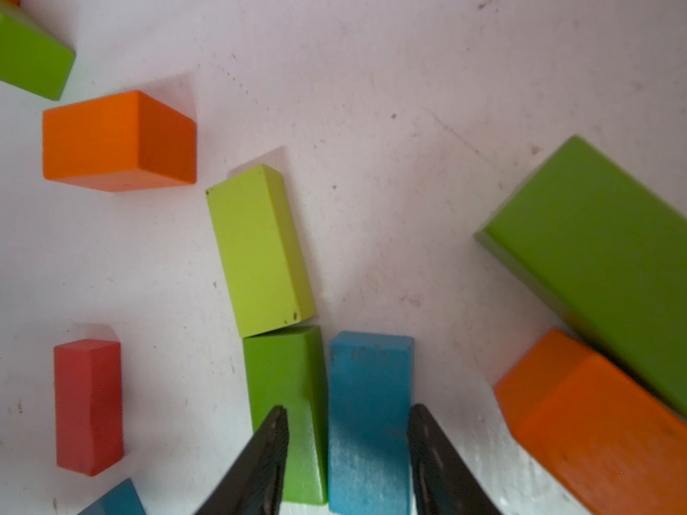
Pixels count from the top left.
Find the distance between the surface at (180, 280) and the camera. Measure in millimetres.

Close to 145 mm.

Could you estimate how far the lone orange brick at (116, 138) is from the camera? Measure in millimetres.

Maybe 118 mm.

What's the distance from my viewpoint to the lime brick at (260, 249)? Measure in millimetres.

The camera is 114 mm from the lime brick at (260, 249).

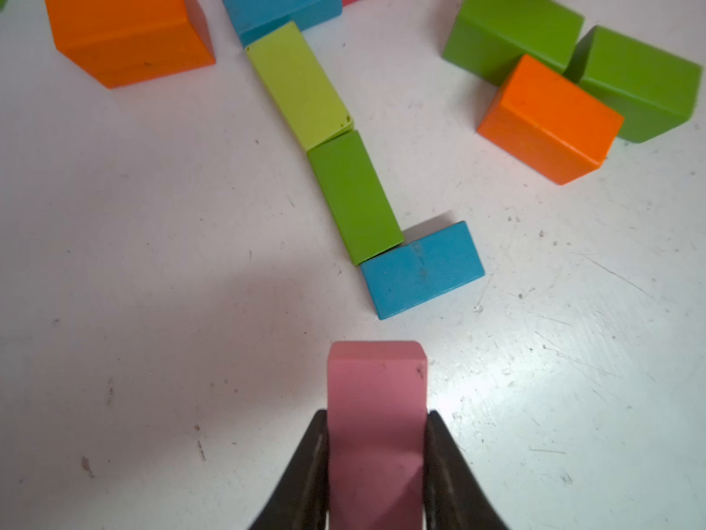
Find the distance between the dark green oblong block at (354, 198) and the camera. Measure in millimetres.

Close to 151 mm.

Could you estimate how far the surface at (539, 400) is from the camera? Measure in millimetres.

Maybe 159 mm.

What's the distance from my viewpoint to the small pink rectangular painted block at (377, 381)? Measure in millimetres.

The camera is 84 mm from the small pink rectangular painted block at (377, 381).

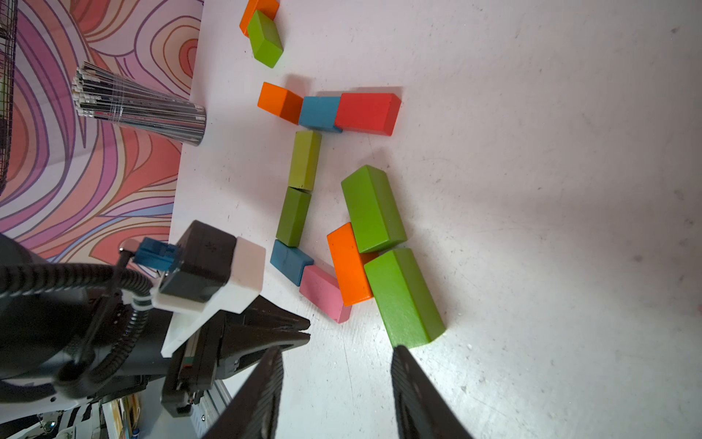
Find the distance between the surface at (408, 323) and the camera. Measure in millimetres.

Close to 165 mm.

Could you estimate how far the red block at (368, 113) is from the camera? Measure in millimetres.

Maybe 216 mm.

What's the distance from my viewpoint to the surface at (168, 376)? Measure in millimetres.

The camera is 164 mm from the surface at (168, 376).

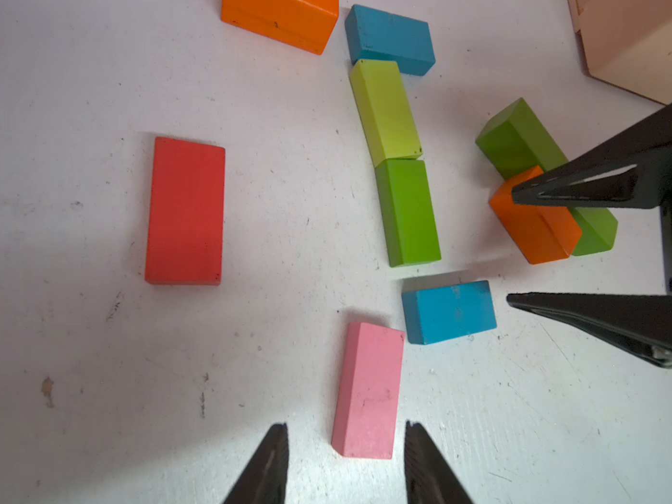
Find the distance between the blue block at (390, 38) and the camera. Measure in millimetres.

Close to 211 mm.

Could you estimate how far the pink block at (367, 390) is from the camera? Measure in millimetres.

Maybe 161 mm.

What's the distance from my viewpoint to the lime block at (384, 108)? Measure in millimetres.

The camera is 199 mm from the lime block at (384, 108).

